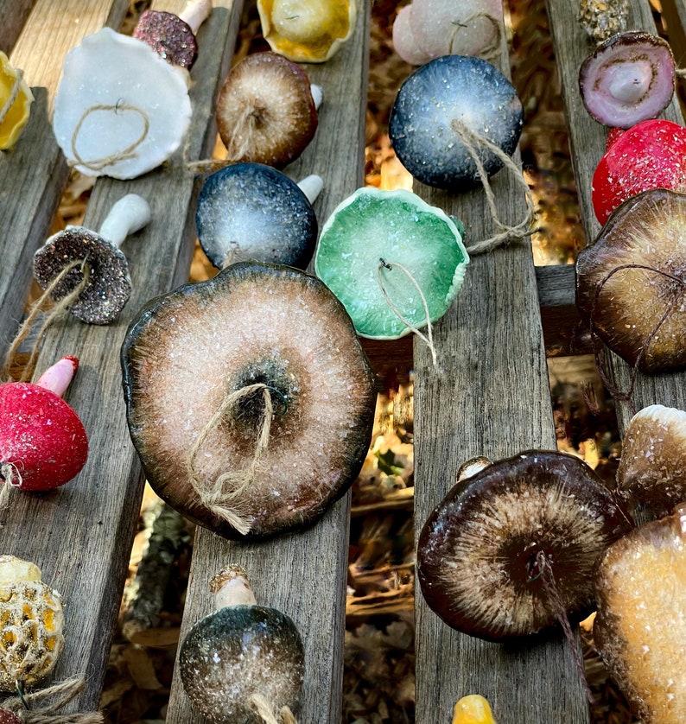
- Tell me if the dark brown mushroom ornament near (249, 397) would slide into a 20 centimetres opening without touching the sides.
- yes
- i wonder if the maroon mushroom ornament near (517, 545) is wider than 10 centimetres
- no
- Across, is the knotted twine string near (231, 478) bigger than 1 centimetre?
- yes
- Give me the direct distance from the knotted twine string near (231, 478) to the white mushroom stem near (125, 219). Tell me briefly.
- About 17.8 centimetres, straight-line.
- between the white mushroom stem near (125, 219) and the knotted twine string near (231, 478) which is further from camera
Answer in a sentence.
- The white mushroom stem, it's more distant.
- Find the distance between the dark brown mushroom ornament near (249, 397) and the camera. Answer in a sentence.
- The depth is 47.1 centimetres.
